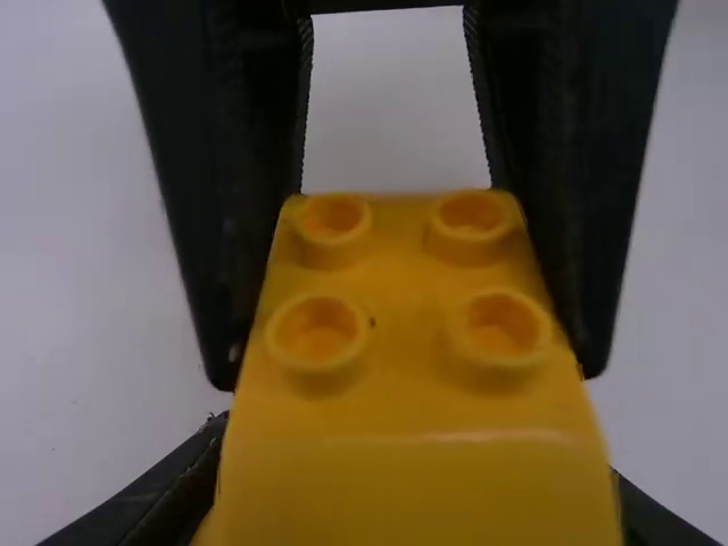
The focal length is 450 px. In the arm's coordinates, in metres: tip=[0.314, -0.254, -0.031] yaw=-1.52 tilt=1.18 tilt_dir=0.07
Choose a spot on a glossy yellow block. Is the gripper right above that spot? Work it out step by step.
Glossy yellow block: at (399, 340)
Spot straight below the gripper: (376, 438)
Gap right in the image ≈ 0.006 m
Gap up in the image ≈ -0.009 m (measured parallel to the ground, though from here the point appears above the landing spot)
Image right, in the arm's axes = (cos(yaw), sin(yaw)) = (cos(-1.52), sin(-1.52)) = (0.051, -0.999)
Image up, in the arm's axes = (-sin(yaw), cos(yaw)) = (0.999, 0.051)
Move = gap right · image right + gap up · image up = 0.006 · (0.051, -0.999) + (-0.009) · (0.999, 0.051) = (-0.009, -0.006) m
Goal = tip + move = (0.314, -0.254) + (-0.009, -0.006) = (0.305, -0.260) m
Distance to move = √((-0.009)² + (-0.006)²) = 0.011 m
Lined up (within 0.02 m)? 0.011 < 0.02, so yes
